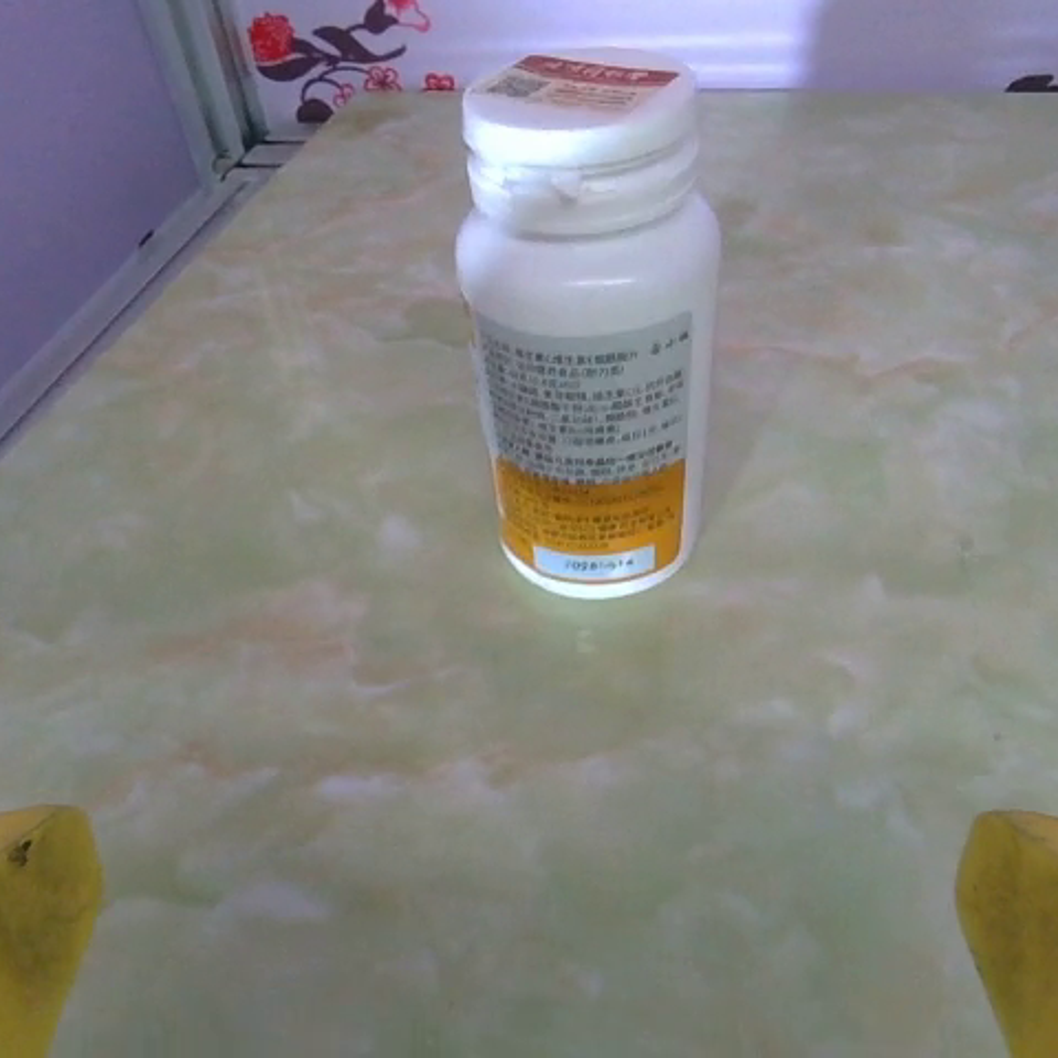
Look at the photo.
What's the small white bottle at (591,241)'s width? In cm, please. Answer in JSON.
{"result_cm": 5}
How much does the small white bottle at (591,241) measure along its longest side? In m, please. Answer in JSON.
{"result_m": 0.11}
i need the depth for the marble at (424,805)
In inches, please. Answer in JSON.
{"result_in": 7}
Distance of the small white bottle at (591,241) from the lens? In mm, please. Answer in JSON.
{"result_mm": 143}
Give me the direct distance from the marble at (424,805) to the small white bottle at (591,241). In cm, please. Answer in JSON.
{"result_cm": 11}
